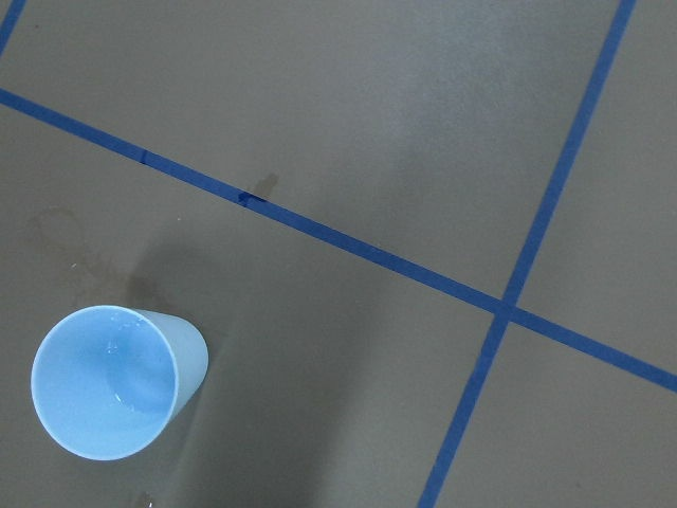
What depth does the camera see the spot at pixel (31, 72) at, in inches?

13.6 in

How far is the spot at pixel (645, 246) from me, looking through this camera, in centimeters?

31.5 cm

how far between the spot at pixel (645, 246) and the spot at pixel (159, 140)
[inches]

13.1 in

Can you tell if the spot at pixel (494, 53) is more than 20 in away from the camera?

No

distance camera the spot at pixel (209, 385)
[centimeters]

32.5 cm

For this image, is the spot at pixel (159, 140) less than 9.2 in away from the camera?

No

